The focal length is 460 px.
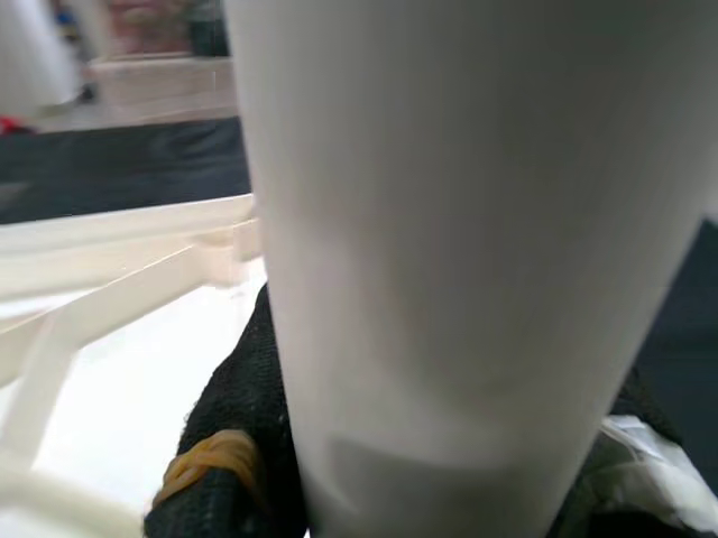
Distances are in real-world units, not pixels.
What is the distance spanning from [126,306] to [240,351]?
9.78 inches

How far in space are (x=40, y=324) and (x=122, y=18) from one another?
95.6 cm

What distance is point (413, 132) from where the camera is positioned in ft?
0.147

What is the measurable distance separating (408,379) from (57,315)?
0.907 ft

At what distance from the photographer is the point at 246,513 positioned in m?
0.063

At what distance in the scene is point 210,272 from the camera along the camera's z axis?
31.8 cm

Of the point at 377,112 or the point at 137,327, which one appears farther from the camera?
the point at 137,327

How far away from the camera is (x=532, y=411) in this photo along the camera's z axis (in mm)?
58

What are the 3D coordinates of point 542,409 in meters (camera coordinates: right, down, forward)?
(0.023, 0.019, 0.058)

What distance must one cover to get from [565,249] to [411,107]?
0.022 m

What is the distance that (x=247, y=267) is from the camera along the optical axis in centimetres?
32.5

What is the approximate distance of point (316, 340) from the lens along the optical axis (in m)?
0.060

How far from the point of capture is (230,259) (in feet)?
1.056

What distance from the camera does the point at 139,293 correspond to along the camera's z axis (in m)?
0.292

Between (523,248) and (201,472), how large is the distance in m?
0.052

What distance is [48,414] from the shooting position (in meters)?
0.230

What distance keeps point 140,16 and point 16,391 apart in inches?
39.09

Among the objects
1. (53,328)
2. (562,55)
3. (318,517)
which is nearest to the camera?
(562,55)

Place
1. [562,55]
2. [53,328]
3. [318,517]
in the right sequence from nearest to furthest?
[562,55] < [318,517] < [53,328]

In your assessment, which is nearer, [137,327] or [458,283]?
[458,283]

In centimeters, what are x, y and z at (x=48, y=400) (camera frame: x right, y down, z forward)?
(-16.3, 7.2, 23.5)

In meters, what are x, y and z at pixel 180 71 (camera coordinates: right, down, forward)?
(-0.402, -0.432, 1.007)
